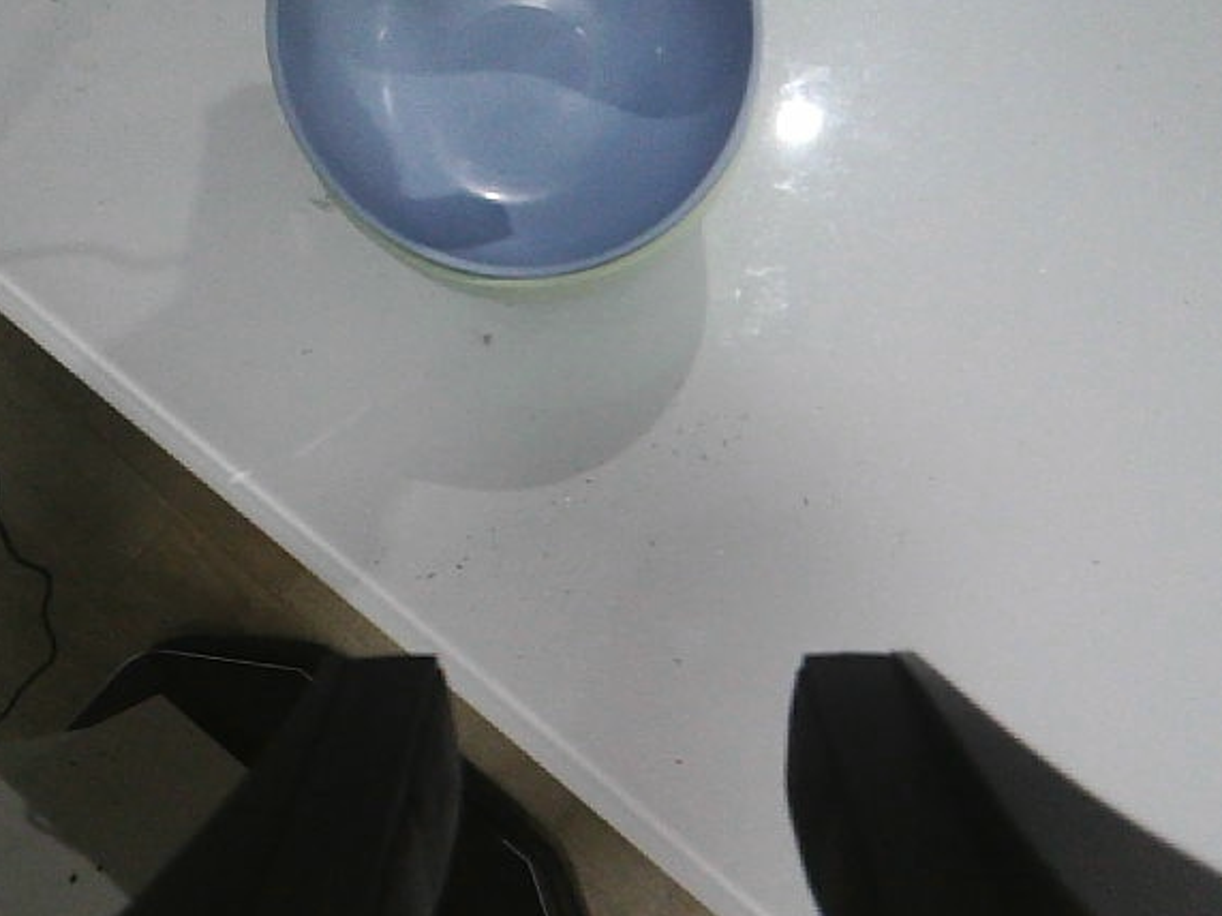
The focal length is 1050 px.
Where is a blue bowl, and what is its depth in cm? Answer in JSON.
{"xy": [521, 120], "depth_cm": 36.2}
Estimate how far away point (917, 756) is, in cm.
9.1
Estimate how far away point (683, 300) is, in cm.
35.8
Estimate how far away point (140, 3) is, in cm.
39.0
